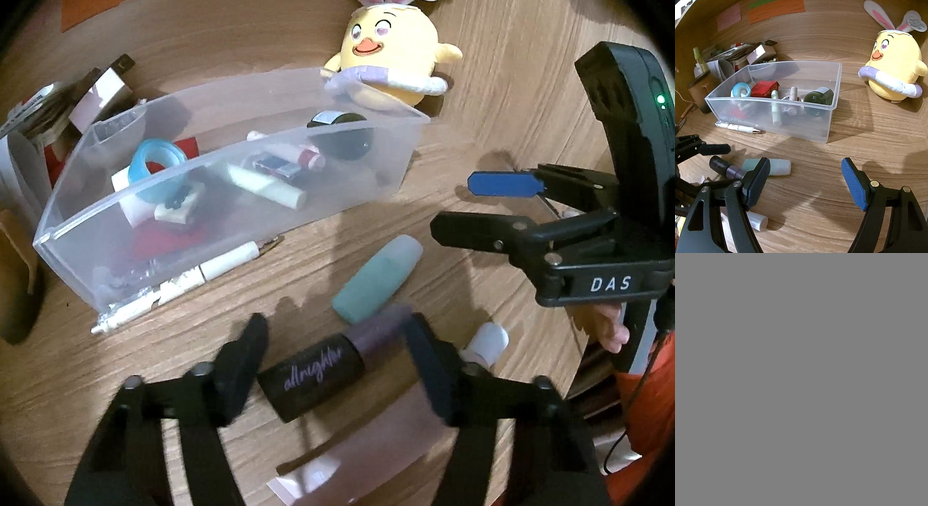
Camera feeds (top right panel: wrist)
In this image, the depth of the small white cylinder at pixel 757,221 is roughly 9.3 cm.
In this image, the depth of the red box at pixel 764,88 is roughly 26.6 cm.
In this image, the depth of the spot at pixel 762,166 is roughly 9.6 cm.
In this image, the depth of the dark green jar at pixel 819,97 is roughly 17.6 cm.
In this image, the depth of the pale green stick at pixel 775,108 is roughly 15.4 cm.
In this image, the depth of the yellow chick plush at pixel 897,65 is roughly 15.0 cm.
